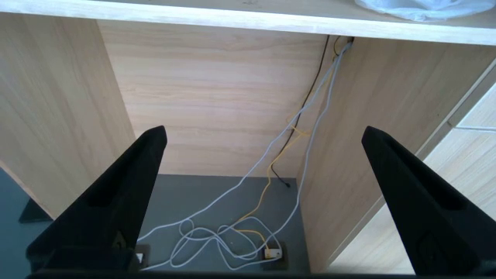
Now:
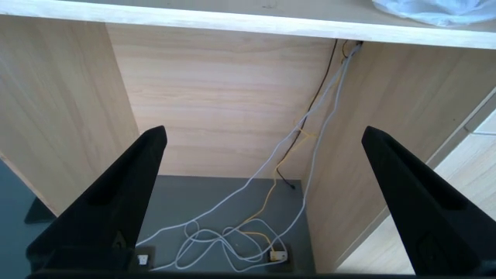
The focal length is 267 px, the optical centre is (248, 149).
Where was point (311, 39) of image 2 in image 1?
[303, 37]
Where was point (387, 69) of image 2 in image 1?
[376, 66]
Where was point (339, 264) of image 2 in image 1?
[331, 261]
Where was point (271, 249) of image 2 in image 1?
[266, 247]
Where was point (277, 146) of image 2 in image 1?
[271, 144]
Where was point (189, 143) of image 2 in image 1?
[183, 142]
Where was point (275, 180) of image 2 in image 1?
[269, 178]
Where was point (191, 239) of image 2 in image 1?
[185, 237]
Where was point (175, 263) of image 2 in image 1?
[170, 262]
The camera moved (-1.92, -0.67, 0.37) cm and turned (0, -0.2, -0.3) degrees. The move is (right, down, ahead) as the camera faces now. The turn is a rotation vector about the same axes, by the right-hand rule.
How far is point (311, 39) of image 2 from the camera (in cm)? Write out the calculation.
In image 1: (303, 37)
Lens distortion: small
With the camera's turn undone = (303, 37) rotated by (0, 0.2, 0.3) degrees = (305, 37)
Parallax in x = 305 - 311 = -6 px, too small to triangulate
Depth ≈ 78.5 cm
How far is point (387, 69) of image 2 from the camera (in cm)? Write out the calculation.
In image 1: (376, 66)
Lens distortion: small
With the camera's turn undone = (376, 66) rotated by (0, 0.2, 0.3) degrees = (378, 67)
Parallax in x = 378 - 387 = -9 px, too small to triangulate
Depth ≈ 62.7 cm
